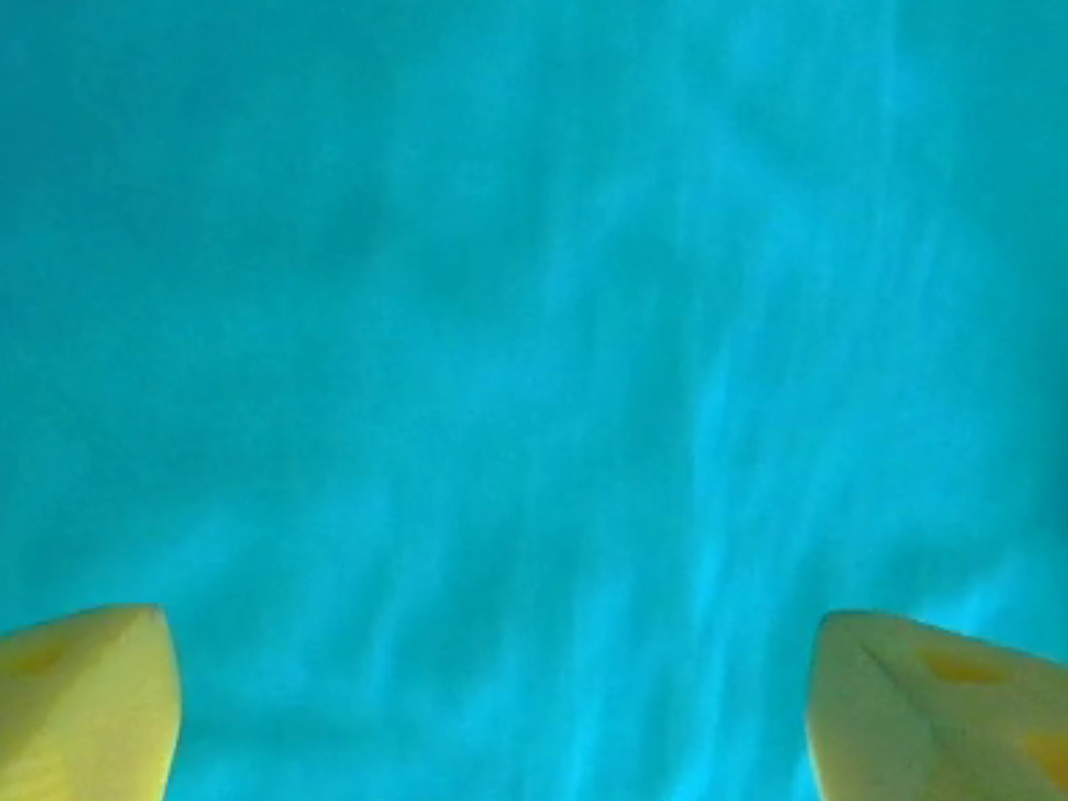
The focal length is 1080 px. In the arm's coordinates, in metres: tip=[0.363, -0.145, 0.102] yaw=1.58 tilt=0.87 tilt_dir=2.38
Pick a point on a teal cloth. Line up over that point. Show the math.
Teal cloth: pixel (450, 155)
Spot straight below the gripper: (135, 548)
Error right in the image: about 0.056 m
Error up in the image: about 0.065 m
Image right, in the arm's axes = (cos(yaw), sin(yaw)) = (cos(1.58), sin(1.58)) = (-0.009, 1.000)
Image up, in the arm's axes = (-sin(yaw), cos(yaw)) = (-1.000, -0.009)
Move = error right * image right + error up * image up = 0.056 * (-0.009, 1.000) + 0.065 * (-1.000, -0.009) = (-0.066, 0.055) m
Goal = tip + move = (0.363, -0.145) + (-0.066, 0.055) = (0.297, -0.090) m
Distance to move = sqrt((-0.066)^2 + 0.055^2) = 0.086 m
Lined up already (within 0.02 m)? 0.086 >= 0.02, so no
